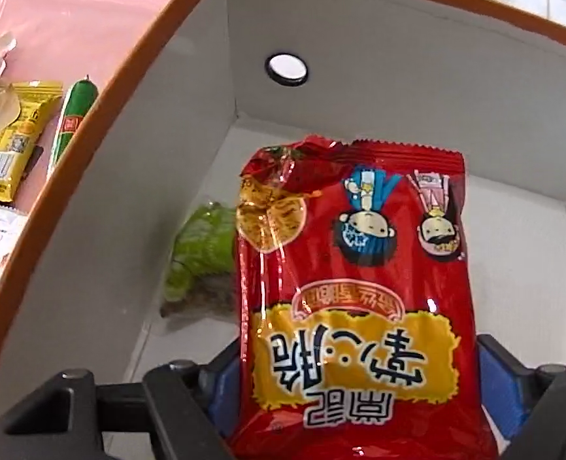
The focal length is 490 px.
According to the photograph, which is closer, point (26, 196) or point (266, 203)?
point (266, 203)

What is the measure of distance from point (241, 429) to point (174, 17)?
14.0 centimetres

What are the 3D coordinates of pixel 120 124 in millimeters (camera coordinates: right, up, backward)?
(-55, 34, -154)

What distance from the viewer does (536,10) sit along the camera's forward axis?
0.34 meters

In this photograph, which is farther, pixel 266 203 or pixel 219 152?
pixel 219 152

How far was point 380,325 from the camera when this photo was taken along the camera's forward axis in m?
0.12

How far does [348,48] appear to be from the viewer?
212mm

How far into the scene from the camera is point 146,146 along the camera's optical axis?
0.18 metres

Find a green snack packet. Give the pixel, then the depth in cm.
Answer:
[200,245], 20.5 cm

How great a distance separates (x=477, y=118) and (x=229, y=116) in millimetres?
132

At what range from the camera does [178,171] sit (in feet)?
0.71

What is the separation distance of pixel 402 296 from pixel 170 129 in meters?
0.12

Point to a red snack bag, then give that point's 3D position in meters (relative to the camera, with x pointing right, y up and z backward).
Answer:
[357, 284], at (0.019, -0.014, -0.125)

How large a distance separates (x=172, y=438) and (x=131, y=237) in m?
0.13

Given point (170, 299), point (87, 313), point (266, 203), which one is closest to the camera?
point (266, 203)

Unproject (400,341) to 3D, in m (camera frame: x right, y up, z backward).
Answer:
(0.029, -0.028, -0.120)

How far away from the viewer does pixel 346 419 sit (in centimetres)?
11.4

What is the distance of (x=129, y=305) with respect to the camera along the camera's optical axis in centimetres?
20.0

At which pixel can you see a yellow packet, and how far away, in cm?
(0, 143), 26.3 cm

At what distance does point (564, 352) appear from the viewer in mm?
215

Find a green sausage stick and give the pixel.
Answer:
(72, 120)
